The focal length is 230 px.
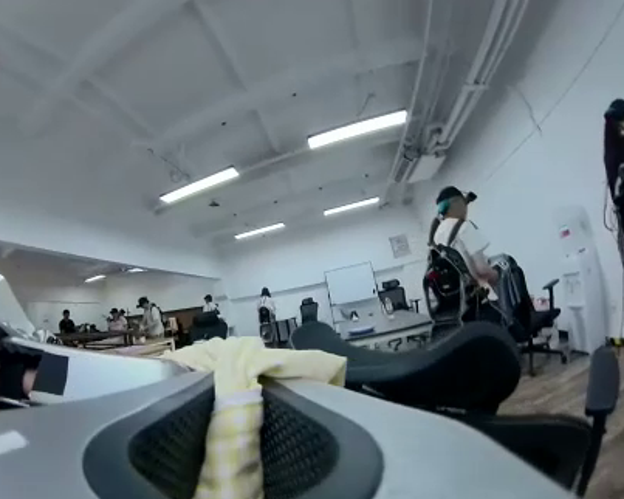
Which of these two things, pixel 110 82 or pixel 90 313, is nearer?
pixel 110 82

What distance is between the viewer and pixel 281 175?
4.416m

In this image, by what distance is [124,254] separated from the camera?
306.8 centimetres

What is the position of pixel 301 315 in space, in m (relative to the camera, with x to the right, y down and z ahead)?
(-0.212, 1.513, 5.333)

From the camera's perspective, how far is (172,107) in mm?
2380

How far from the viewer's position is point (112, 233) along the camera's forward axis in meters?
2.858

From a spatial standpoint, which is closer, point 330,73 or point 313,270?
point 330,73

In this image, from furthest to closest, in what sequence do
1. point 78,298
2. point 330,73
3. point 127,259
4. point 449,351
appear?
1. point 78,298
2. point 127,259
3. point 330,73
4. point 449,351

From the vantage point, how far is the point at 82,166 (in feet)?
7.693

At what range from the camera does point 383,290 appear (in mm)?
4371

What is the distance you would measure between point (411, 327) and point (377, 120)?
7.230 feet

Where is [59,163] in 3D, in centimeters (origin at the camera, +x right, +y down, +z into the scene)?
(-346.1, -132.8, 196.3)

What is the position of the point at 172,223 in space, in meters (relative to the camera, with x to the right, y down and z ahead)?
(-3.025, -0.598, 4.502)

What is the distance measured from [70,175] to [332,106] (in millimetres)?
4007

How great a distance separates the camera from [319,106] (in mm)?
3092

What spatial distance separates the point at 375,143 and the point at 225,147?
8.282 feet

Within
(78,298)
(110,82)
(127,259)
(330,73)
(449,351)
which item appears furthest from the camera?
(78,298)

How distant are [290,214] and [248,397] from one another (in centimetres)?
571.9

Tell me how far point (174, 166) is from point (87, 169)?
5.373 feet

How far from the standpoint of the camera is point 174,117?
2518mm

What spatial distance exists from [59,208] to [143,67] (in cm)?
220.9

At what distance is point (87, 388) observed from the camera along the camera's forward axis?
5.8 centimetres

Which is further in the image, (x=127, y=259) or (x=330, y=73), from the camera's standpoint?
(x=127, y=259)
